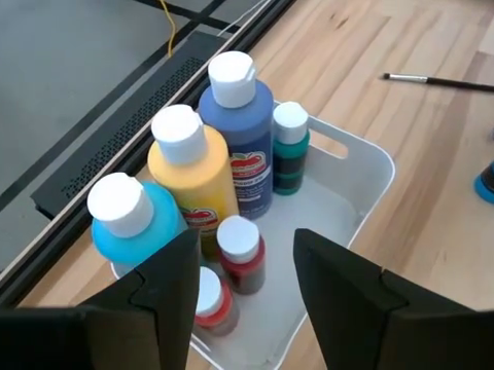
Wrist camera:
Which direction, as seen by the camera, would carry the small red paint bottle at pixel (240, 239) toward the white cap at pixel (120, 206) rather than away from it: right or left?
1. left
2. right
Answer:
1
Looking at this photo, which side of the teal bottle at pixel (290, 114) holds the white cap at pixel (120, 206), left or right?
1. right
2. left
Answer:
2
